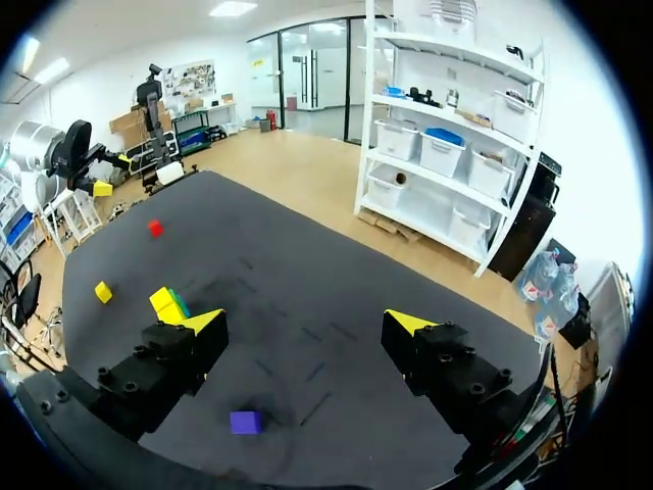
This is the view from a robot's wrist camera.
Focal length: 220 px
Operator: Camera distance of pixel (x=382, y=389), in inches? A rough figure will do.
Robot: about 9 in
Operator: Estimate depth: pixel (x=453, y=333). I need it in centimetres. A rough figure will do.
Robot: about 7 cm
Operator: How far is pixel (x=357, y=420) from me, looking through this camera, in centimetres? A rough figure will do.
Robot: about 19 cm
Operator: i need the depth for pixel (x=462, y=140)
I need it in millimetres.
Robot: about 1049 mm
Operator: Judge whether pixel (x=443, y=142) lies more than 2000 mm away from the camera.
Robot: nope
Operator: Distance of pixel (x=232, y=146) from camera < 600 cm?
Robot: yep
